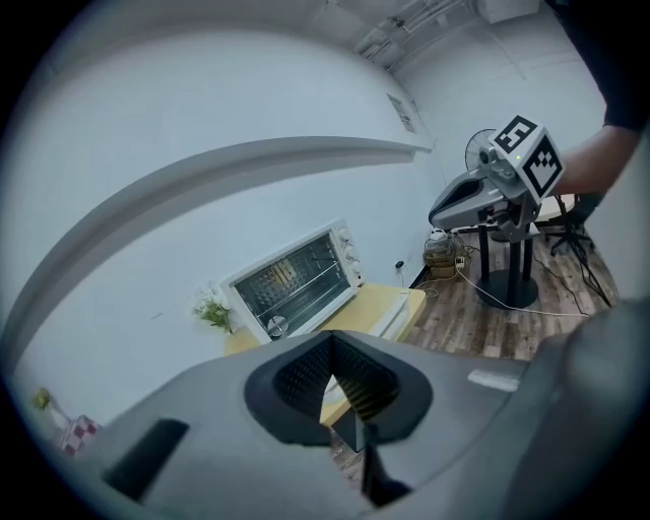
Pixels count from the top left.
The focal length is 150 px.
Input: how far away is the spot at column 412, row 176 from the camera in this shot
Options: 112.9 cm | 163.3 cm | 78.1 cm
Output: 163.3 cm
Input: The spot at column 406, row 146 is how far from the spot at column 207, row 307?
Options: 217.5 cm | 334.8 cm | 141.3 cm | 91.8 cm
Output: 217.5 cm
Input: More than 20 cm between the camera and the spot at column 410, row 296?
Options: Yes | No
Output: Yes
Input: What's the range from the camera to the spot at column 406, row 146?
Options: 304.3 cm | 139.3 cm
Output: 139.3 cm
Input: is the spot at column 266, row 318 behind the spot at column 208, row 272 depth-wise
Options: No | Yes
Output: No
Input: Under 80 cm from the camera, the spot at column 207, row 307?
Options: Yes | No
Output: Yes
